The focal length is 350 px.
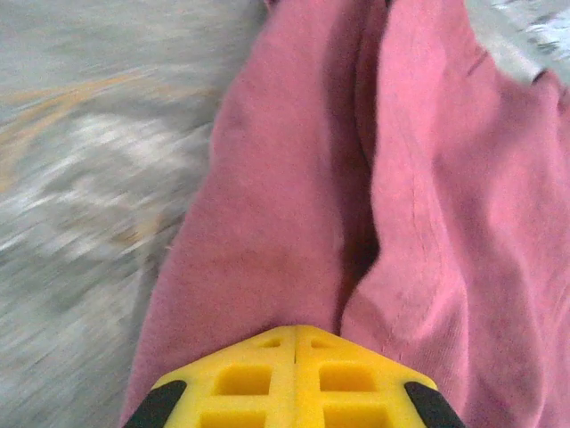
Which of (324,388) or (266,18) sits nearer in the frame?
(324,388)

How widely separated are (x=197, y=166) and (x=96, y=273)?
33 mm

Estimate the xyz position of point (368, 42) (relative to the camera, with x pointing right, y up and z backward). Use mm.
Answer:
(26, 57, -114)

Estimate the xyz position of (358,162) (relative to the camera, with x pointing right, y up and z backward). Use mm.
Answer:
(21, 16, -108)

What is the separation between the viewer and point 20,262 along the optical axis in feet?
0.221

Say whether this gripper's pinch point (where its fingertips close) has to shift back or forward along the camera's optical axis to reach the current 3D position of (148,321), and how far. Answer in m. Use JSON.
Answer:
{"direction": "back", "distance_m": 0.017}

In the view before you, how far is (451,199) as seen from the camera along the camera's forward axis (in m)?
0.134

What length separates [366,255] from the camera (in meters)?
0.102

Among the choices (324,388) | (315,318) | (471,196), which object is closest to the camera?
(324,388)

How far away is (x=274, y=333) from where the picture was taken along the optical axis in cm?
8.6

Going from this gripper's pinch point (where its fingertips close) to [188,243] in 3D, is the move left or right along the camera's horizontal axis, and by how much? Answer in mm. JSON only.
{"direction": "left", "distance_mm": 25}

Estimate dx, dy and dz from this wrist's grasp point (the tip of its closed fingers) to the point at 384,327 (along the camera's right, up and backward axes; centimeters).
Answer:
(2.4, 0.4, -0.2)

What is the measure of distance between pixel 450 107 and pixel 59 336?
0.152 m

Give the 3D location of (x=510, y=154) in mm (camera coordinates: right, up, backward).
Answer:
(96, 26, -150)

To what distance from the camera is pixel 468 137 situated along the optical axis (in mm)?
145

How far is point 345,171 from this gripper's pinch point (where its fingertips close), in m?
0.052

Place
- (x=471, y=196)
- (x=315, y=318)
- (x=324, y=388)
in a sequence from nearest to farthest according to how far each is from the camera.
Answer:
(x=324, y=388)
(x=315, y=318)
(x=471, y=196)

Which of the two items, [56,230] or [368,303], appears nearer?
[56,230]

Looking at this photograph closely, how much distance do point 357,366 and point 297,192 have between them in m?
0.046

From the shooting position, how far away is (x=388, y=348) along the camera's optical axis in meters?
0.096

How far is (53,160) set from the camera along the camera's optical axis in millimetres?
72

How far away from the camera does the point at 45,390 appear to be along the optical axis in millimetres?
67

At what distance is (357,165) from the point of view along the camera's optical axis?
107mm

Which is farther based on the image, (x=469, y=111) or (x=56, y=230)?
(x=469, y=111)

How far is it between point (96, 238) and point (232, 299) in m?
0.033

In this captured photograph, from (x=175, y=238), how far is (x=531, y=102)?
0.591 feet
